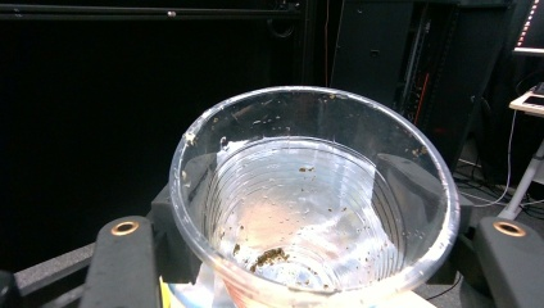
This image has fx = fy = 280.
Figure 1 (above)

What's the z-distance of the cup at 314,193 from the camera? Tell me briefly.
0.5 feet.
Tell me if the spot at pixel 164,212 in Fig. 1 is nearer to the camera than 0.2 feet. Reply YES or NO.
NO.
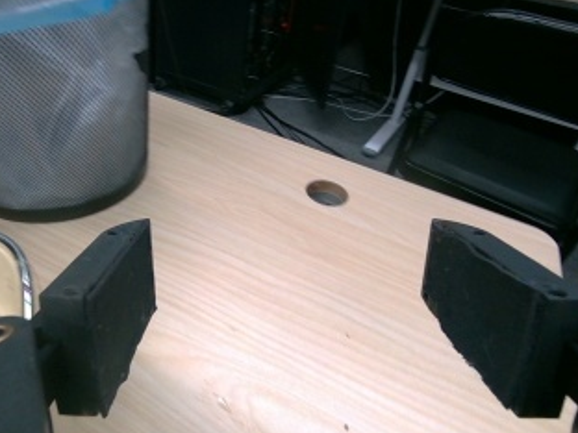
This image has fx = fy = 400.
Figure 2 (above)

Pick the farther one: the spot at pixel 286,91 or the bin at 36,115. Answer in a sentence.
The spot at pixel 286,91 is the more distant one.
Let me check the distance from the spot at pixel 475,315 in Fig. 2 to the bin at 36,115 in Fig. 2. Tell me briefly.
~1.1 feet
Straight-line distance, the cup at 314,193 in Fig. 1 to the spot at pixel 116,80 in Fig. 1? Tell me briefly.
Close to 3.7 feet.
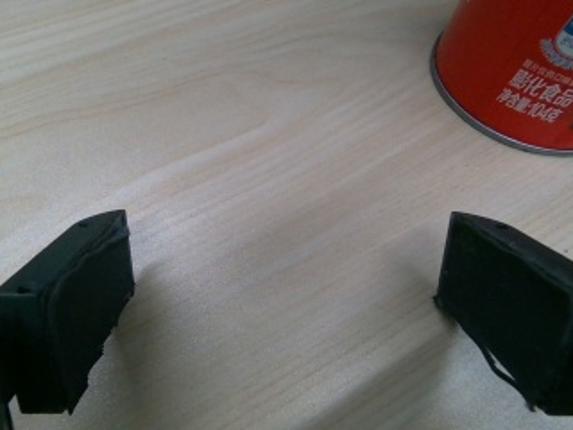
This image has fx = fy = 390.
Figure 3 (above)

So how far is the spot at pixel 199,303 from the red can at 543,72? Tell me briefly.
approx 0.4 feet
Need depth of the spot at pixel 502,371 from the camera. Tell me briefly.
Somewhere near 0.3 feet.
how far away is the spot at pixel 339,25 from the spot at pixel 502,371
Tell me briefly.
~0.4 feet
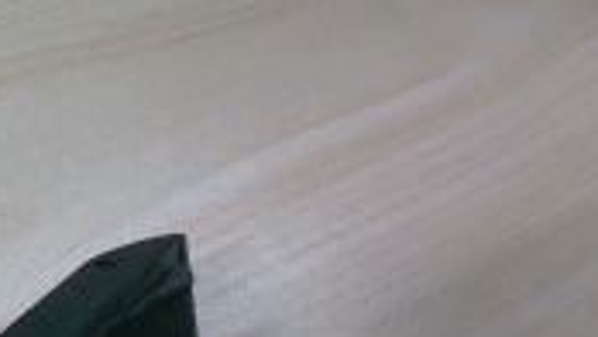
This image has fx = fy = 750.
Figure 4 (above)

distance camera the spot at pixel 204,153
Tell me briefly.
0.4 feet from the camera.
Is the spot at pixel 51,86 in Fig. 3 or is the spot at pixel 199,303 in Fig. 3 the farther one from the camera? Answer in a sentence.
It would be the spot at pixel 51,86 in Fig. 3.
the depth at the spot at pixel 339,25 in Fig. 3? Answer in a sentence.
That's 0.5 feet.
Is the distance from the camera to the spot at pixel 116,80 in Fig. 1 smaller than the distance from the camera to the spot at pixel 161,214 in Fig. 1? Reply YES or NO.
NO.
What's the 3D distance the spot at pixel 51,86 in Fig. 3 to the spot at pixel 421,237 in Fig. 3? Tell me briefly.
roughly 0.4 feet
